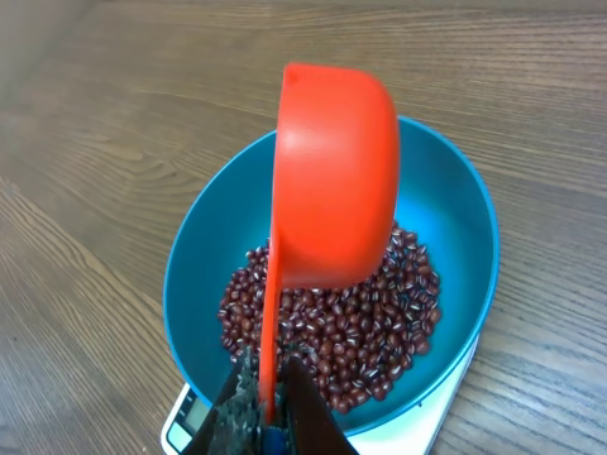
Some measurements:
From the look of it, pixel (410, 128) is 21 centimeters from the camera.
In this photo, of pixel (32, 82) and pixel (72, 118), the one closer to the camera is pixel (72, 118).
Measured from the camera, pixel (37, 412) is 35 centimeters away.
